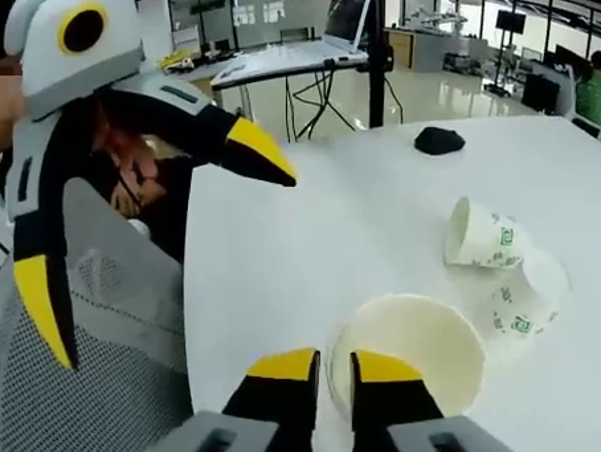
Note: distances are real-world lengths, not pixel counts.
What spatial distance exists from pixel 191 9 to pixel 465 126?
633.3 cm

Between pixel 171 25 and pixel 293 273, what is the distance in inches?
260.02

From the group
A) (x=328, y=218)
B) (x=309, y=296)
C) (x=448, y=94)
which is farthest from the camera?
(x=448, y=94)

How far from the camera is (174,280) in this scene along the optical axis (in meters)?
0.30

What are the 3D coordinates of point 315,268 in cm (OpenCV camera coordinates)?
(1.5, 4.4, 28.8)

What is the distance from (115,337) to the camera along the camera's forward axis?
192 mm

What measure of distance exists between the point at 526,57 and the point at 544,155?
4.69 meters

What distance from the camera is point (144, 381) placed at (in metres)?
0.19

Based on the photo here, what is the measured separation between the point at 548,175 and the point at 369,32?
1.543ft

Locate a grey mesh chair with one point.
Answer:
(66, 406)

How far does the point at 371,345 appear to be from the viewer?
0.12 m

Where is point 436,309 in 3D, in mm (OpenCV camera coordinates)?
(65, 41, 120)

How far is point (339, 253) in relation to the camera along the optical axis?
0.30 metres

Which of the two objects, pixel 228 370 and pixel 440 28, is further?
pixel 440 28

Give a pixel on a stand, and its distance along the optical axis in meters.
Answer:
(376, 74), 0.534 meters

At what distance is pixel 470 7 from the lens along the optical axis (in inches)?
119.81

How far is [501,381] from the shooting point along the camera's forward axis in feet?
0.54

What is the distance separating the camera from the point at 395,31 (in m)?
3.70

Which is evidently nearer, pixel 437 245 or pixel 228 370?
pixel 228 370
